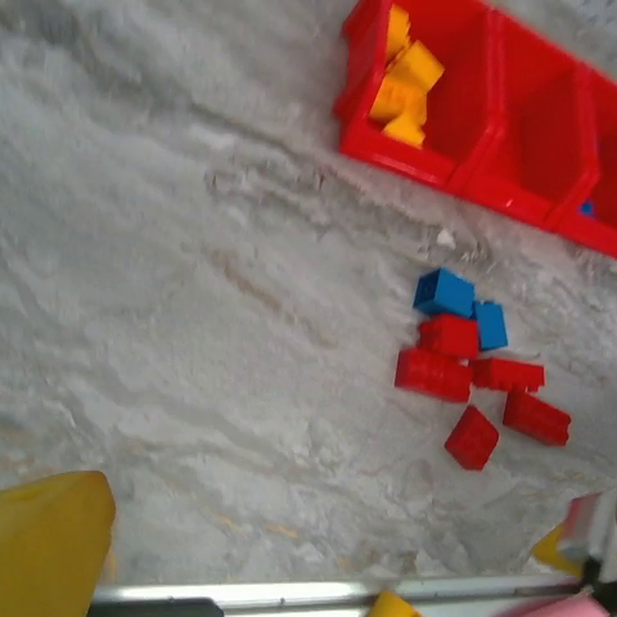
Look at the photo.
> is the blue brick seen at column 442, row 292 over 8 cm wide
no
